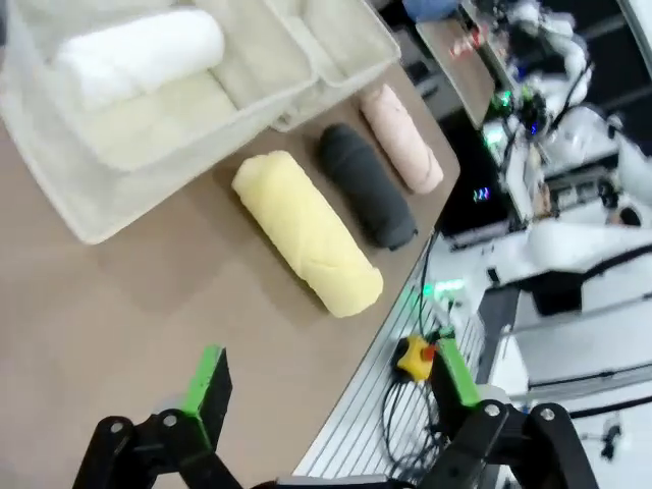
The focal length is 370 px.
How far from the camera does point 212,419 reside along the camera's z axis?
10.9 cm

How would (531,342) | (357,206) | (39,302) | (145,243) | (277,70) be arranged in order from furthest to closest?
(531,342) → (357,206) → (277,70) → (145,243) → (39,302)

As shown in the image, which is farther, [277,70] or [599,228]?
[599,228]

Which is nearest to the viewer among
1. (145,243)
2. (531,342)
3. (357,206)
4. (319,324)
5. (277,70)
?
(145,243)

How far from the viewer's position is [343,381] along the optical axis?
1.547ft

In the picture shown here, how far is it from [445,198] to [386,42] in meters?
0.389

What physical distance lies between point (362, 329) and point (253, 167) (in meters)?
0.276

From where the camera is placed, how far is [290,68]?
0.398 metres

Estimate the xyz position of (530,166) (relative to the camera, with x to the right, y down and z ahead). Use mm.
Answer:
(1358, -556, 2150)

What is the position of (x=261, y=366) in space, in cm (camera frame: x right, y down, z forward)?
(-7.1, 12.9, 39.4)

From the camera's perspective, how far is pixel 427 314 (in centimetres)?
91.6

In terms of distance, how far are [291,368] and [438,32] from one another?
1968 millimetres

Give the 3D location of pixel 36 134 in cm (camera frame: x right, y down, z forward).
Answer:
(-23.8, -9.5, 22.6)

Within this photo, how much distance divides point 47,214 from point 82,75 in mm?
130

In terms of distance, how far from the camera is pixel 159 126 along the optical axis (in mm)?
373

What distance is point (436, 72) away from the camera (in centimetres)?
170.6

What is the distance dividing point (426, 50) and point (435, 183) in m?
1.329

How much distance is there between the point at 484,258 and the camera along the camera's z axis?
872mm

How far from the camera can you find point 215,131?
0.894ft

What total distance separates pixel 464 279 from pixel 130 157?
2.641 feet

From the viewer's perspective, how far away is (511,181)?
70.76 inches

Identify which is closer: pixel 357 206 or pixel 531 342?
pixel 357 206

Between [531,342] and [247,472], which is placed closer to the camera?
[247,472]
